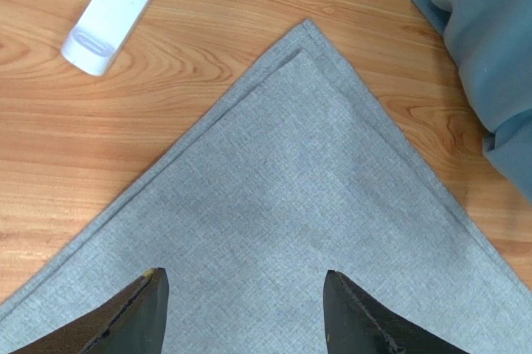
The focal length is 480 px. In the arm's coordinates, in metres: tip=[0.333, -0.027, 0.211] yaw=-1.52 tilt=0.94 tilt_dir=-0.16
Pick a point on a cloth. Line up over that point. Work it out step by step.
Cloth: at (294, 192)
Spot straight below the gripper: (167, 256)
Error right in the image ≈ 0.096 m
Error up in the image ≈ 0.050 m
Image right, in the arm's axes = (cos(yaw), sin(yaw)) = (cos(-1.52), sin(-1.52)) = (0.051, -0.999)
Image up, in the arm's axes = (-sin(yaw), cos(yaw)) = (0.999, 0.051)
Move = error right * image right + error up * image up = 0.096 * (0.051, -0.999) + 0.050 * (0.999, 0.051) = (0.055, -0.093) m
Goal = tip + move = (0.333, -0.027) + (0.055, -0.093) = (0.388, -0.120) m
Distance to move = sqrt(0.055^2 + (-0.093)^2) = 0.108 m
Lined up to begin with (within 0.02 m)? 0.108 >= 0.02, so no
